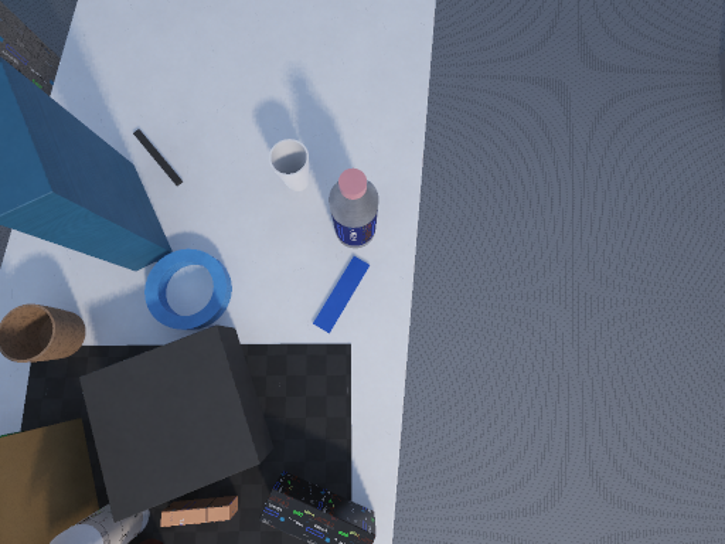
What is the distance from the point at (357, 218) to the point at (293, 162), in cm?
17.8

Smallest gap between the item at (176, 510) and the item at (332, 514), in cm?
4.4

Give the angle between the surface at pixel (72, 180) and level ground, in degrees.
90

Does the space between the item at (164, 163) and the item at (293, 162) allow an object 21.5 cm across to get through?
no

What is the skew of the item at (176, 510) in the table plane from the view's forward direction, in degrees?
85

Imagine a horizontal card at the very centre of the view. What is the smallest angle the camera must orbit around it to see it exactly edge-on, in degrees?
79

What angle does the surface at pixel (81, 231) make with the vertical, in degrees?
0

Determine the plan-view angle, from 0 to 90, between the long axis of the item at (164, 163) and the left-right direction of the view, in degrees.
49

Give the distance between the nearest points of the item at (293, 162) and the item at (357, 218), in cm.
5.8

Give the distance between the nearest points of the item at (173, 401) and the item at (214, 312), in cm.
1.7

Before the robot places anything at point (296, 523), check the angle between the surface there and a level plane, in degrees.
0

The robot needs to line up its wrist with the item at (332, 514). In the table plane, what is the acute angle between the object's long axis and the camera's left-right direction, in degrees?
22

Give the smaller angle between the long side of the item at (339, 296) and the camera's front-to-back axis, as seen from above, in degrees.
30

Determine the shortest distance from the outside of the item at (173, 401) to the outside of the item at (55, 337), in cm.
6.1

